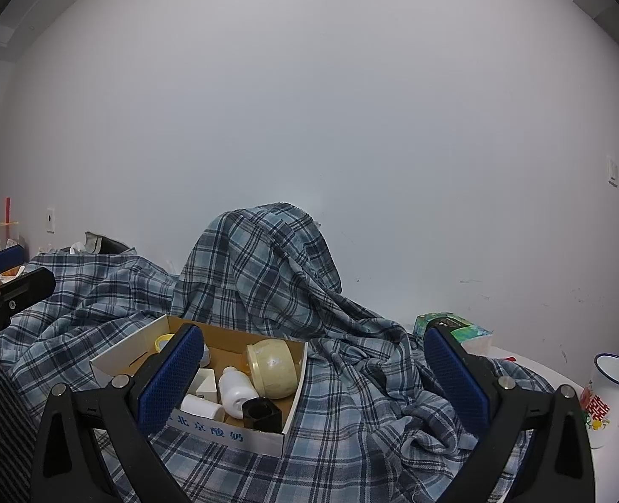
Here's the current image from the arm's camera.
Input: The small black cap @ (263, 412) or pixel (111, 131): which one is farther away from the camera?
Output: pixel (111, 131)
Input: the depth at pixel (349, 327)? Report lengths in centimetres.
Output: 39.2 cm
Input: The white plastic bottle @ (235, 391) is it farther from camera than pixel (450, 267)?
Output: nope
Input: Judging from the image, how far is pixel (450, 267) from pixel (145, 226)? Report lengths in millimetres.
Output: 740 mm
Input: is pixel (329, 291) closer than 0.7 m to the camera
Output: yep
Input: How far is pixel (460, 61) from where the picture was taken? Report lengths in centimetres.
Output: 43.6 cm
